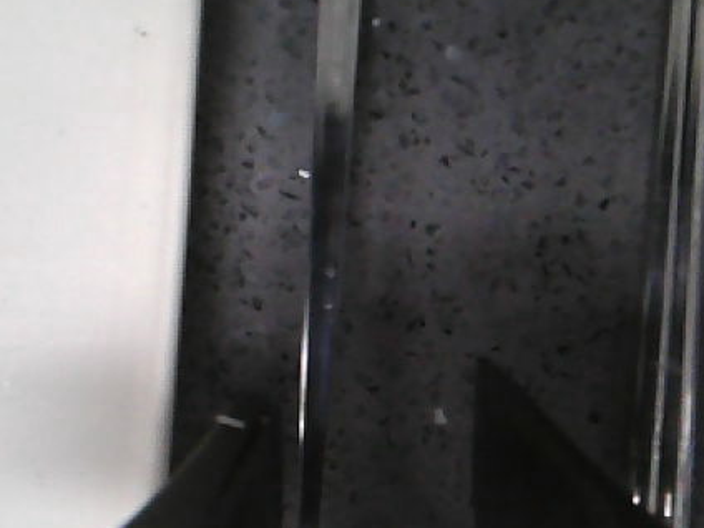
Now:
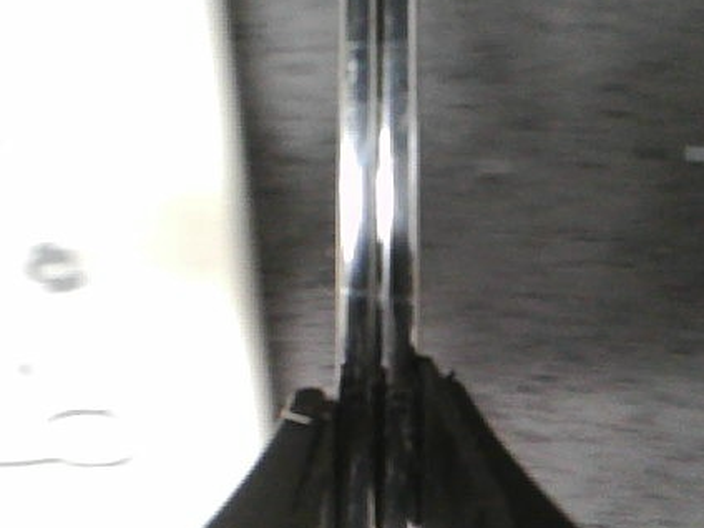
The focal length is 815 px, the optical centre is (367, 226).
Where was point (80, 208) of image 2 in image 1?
out of view
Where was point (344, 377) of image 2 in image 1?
on the gripper
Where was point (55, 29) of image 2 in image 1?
[3, 245]
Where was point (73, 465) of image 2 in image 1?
out of view
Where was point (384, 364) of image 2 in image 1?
moved
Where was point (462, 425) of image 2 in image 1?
on the gripper
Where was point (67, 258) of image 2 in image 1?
out of view
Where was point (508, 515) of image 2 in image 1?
on the gripper
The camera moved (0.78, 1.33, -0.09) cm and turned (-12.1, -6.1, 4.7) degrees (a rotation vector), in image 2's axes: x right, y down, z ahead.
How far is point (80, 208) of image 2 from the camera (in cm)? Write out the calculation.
In image 1: out of view, so can't triangulate
Depth ~ 16.4 cm
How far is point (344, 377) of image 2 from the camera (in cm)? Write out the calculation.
In image 1: it moves with the camera, so can't triangulate
Depth ~ 11.2 cm
